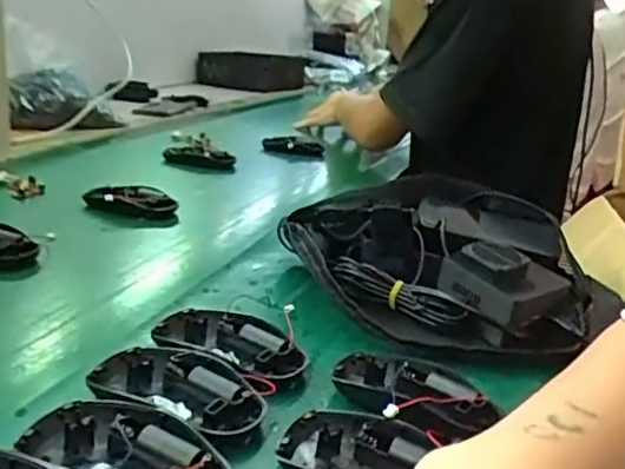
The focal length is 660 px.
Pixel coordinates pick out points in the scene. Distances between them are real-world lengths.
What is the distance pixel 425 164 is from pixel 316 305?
1.710 ft

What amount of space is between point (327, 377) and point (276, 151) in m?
0.669

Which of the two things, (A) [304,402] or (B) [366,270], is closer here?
(A) [304,402]

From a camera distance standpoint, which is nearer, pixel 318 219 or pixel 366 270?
pixel 366 270

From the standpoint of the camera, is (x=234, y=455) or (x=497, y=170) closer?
(x=234, y=455)

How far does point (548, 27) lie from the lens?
97.5 cm

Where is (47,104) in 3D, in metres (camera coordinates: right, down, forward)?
(-0.395, -0.194, 0.983)

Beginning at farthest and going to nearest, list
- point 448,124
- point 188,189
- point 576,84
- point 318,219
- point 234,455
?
point 576,84 > point 448,124 > point 188,189 > point 318,219 > point 234,455

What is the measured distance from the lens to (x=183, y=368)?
393 millimetres

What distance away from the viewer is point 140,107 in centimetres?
122.3

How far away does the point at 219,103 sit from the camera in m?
1.478

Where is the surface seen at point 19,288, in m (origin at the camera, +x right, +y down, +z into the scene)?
(-0.235, 0.043, 0.528)

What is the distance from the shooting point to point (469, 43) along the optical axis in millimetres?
867

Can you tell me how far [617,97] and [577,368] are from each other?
1949 mm

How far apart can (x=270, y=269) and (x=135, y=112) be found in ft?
2.290

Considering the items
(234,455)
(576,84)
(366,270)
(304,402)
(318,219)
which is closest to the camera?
(234,455)

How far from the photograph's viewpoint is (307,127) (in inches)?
51.28

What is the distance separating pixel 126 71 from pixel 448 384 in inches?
40.87

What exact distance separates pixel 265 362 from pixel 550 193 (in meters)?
0.863

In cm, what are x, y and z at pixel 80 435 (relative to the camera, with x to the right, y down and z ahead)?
(-11.7, 10.1, 33.2)

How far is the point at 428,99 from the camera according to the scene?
2.915 ft

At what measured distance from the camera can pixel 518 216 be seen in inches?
24.27

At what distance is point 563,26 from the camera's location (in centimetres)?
99.5
